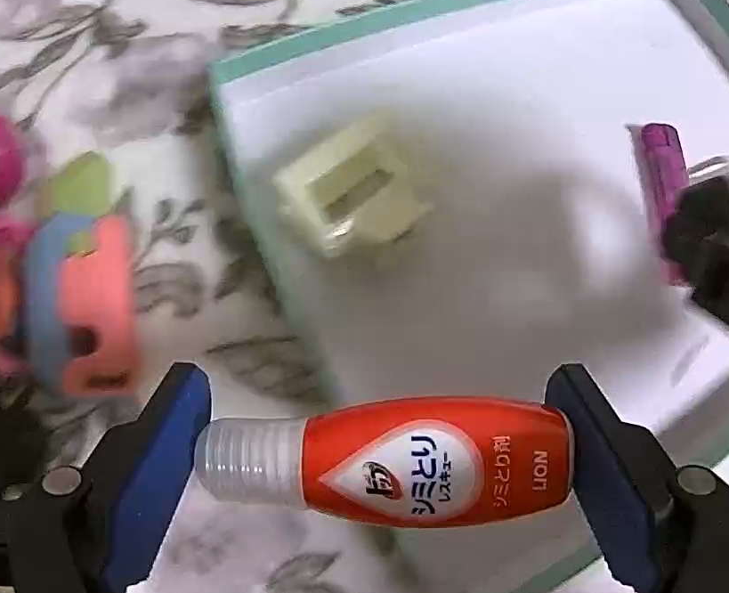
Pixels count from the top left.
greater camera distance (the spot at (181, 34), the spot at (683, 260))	The spot at (181, 34).
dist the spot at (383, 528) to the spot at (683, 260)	5.5 in.
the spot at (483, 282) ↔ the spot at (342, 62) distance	4.6 in.
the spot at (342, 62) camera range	9.1 in.
